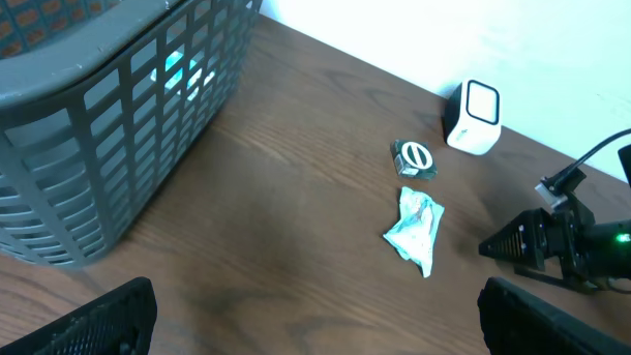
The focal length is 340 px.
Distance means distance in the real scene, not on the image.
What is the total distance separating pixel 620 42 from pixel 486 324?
2.456 ft

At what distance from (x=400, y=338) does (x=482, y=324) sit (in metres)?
0.341

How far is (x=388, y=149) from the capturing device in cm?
57.8

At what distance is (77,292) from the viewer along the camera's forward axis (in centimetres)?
31.9

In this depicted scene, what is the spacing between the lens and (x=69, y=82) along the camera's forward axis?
14.2cm

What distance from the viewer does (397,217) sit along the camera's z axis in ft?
1.633

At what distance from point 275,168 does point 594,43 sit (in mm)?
609

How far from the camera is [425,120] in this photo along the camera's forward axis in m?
0.662

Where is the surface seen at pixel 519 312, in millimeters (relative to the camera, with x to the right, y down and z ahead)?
(46, 30, 74)

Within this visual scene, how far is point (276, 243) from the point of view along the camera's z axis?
1.354 feet

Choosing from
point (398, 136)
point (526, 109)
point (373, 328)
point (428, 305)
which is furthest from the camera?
point (526, 109)

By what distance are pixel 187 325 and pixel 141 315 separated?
0.912 feet

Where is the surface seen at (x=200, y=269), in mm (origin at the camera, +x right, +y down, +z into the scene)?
(-126, 101, 367)

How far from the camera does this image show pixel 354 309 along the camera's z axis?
0.396 meters

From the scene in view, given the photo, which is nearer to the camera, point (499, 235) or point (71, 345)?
point (71, 345)

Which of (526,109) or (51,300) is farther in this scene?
(526,109)

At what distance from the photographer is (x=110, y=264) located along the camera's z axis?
34.1 cm

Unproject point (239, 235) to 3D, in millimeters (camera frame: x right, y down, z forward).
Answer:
(-91, 70, 404)

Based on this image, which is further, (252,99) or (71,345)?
(252,99)

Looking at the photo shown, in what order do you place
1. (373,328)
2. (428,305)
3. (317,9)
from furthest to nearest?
(317,9)
(428,305)
(373,328)

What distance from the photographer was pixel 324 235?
44.1cm

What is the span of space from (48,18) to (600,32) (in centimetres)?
85.0

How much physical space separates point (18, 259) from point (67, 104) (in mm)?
228
